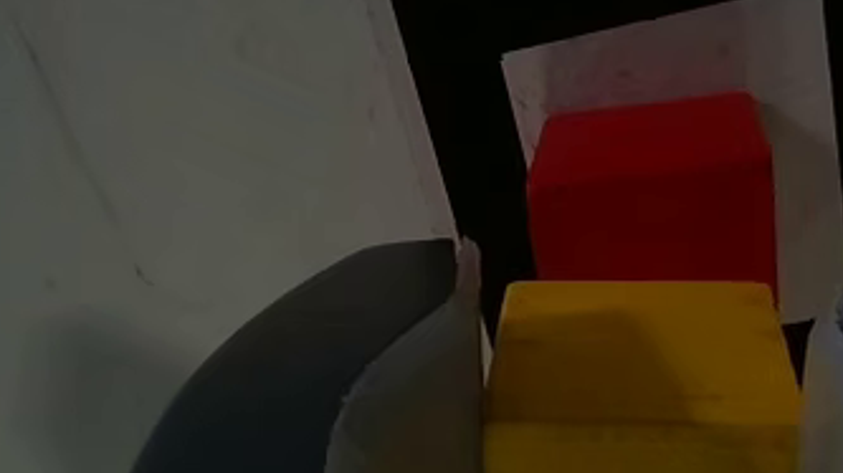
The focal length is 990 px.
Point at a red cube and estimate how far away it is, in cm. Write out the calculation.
Pixel: (651, 190)
Edge pixels: (530, 197), (773, 197)
Span in pixels = 773 − 530 = 243 px
Actual span ≈ 4.0 cm
Depth = focal length × actual span / span in pixels = 990 × 4.0 / 243 = 16.3 cm
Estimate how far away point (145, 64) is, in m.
0.207
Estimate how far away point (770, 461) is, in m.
0.111
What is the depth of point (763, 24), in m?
0.184
